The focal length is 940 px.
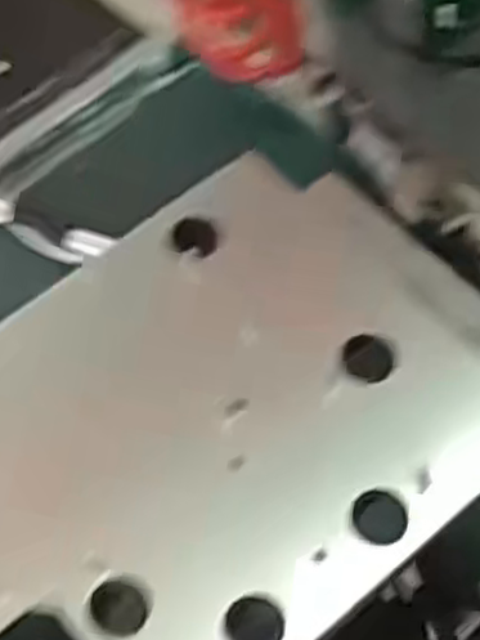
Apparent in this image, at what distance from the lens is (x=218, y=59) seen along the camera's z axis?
0.693 metres

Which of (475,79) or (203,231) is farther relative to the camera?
(475,79)

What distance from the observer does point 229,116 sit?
0.734 meters

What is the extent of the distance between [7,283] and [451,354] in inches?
13.68

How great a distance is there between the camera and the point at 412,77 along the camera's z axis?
2.587ft

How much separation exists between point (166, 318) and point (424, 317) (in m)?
0.141

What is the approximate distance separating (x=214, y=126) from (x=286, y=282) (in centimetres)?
26.0

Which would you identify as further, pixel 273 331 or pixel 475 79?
pixel 475 79

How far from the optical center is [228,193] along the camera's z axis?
0.538 metres

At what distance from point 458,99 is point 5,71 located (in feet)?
1.216

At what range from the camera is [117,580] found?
445 millimetres

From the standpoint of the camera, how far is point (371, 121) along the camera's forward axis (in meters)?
0.698

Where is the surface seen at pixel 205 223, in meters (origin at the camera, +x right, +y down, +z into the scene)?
(-0.019, -0.054, 0.554)

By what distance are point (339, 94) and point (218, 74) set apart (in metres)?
0.088

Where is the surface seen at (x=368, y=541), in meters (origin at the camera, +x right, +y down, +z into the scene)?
(0.062, 0.107, 0.444)

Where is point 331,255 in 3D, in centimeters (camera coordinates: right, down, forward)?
(5.1, -3.4, 51.9)

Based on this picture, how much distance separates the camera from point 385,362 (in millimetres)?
503

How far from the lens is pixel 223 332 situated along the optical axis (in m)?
0.525

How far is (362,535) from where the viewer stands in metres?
0.447

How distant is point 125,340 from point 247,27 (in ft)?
0.897
